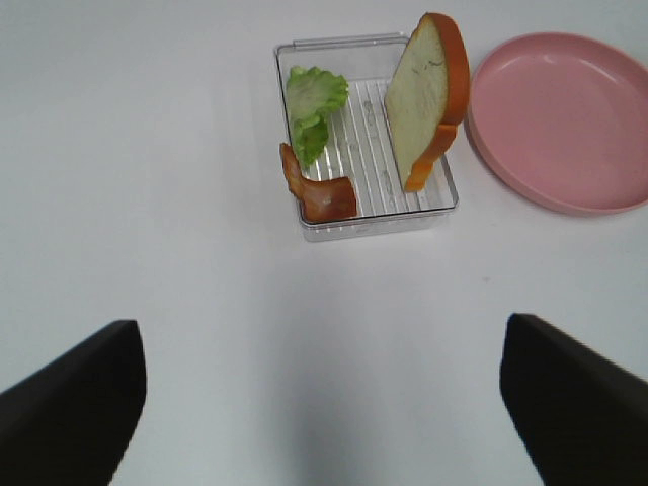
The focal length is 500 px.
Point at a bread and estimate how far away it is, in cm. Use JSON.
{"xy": [426, 98], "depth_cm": 40.0}
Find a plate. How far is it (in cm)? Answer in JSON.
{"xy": [559, 106], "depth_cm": 51.8}
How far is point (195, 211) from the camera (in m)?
0.443
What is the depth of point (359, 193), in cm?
46.3
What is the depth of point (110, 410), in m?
0.103
